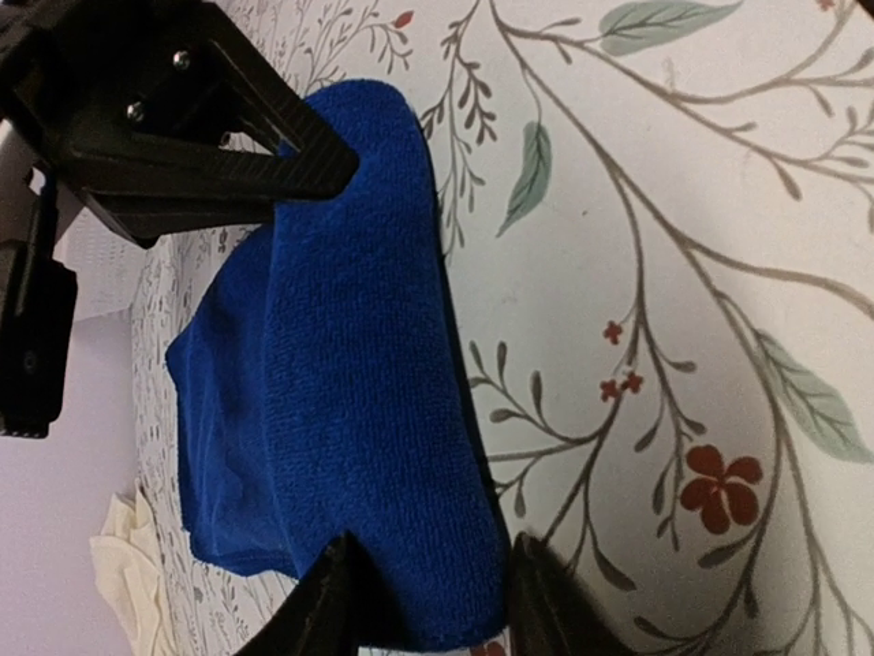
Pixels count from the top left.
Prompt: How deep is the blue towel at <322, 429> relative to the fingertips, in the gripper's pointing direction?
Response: 0.6 inches

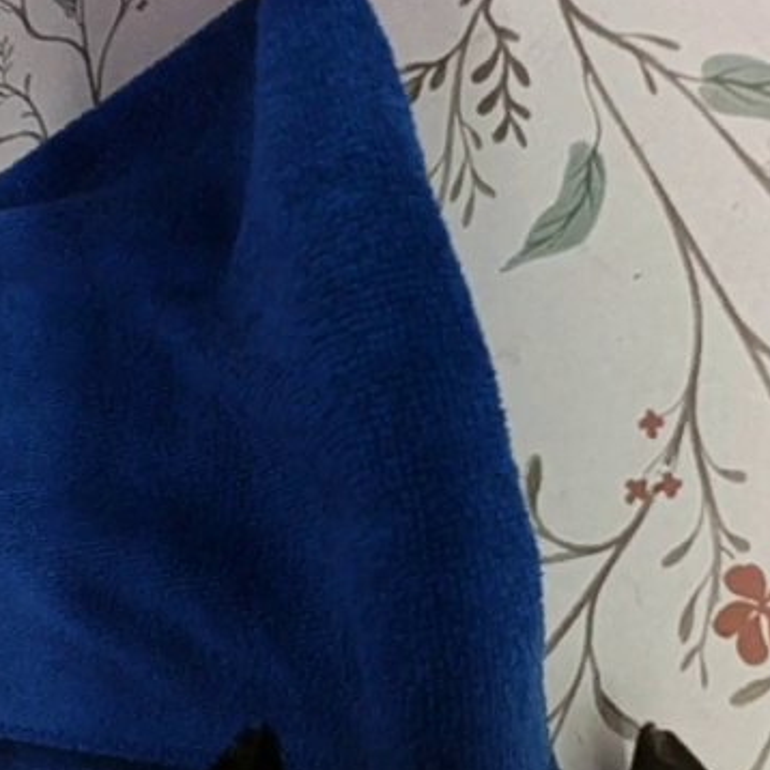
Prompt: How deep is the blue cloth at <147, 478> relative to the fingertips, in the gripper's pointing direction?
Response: 1.8 inches

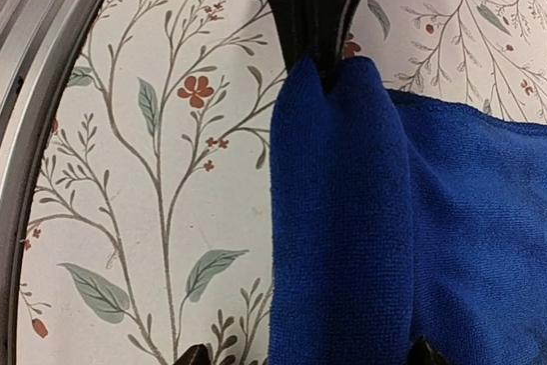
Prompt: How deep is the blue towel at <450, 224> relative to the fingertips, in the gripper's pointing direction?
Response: 2.0 inches

